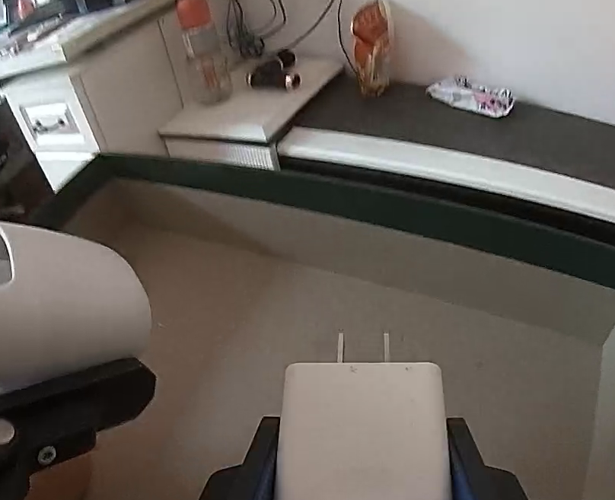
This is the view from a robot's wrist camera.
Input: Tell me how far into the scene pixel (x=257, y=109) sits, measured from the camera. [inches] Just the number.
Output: 39.1
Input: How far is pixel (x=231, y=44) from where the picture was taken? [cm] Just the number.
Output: 116.8
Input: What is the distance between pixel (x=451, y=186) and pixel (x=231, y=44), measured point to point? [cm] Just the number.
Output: 73.9
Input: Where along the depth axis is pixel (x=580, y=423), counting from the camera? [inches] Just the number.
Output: 6.0
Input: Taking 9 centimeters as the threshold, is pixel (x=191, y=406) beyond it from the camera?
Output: yep
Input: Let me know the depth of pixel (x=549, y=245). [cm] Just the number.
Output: 16.2
